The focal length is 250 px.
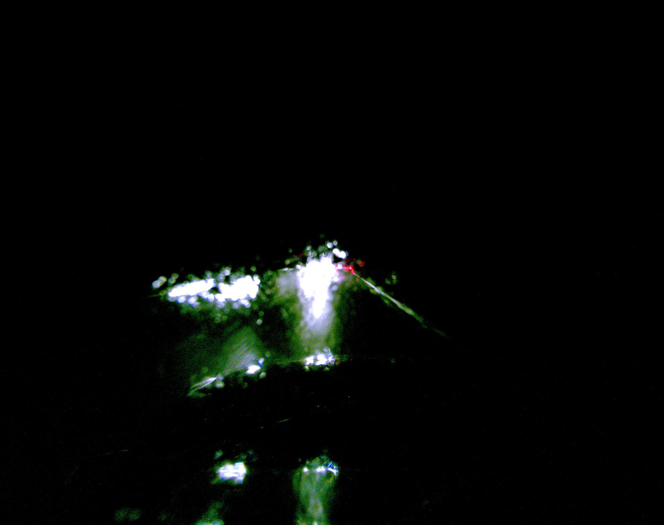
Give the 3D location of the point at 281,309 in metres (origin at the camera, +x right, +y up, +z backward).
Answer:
(-1.77, -1.55, -8.02)

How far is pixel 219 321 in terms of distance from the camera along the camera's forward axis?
759cm

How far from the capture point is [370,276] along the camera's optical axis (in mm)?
21034

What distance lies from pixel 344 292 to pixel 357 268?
1477 centimetres

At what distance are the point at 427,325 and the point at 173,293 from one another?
9.55 m

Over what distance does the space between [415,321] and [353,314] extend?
1734 mm

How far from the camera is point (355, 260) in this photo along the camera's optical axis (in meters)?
27.3

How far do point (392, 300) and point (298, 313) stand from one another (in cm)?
416

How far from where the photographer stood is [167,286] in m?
9.84

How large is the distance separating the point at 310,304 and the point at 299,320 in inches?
102

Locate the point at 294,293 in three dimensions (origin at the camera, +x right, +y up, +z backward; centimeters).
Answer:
(-211, -159, -1251)

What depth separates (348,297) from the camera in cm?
1078

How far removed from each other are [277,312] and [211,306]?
210 centimetres

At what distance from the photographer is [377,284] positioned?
15.5 metres

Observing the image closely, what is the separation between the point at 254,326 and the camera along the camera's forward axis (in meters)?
6.06

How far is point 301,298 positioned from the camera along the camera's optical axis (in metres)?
10.6

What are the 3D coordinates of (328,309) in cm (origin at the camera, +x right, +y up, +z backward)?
(-28, -154, -804)

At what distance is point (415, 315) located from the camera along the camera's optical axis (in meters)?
6.85
